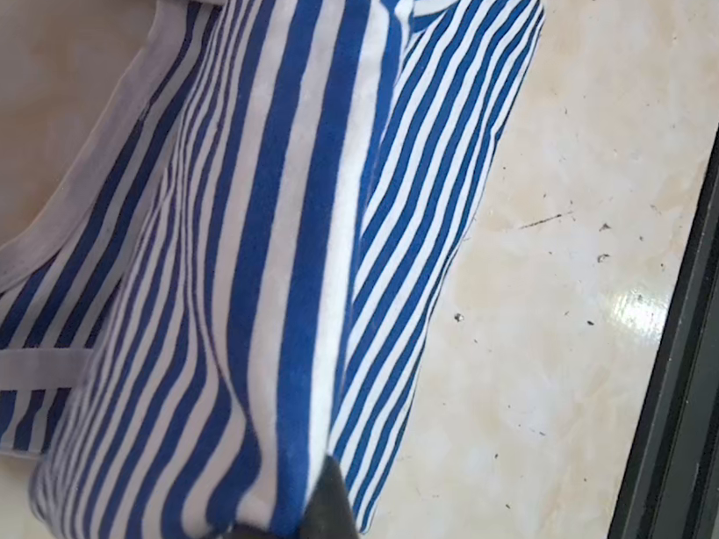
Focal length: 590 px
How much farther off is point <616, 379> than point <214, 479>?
About 23.2 centimeters
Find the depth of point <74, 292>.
About 19.7 centimeters
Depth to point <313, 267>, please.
About 9.3 centimeters
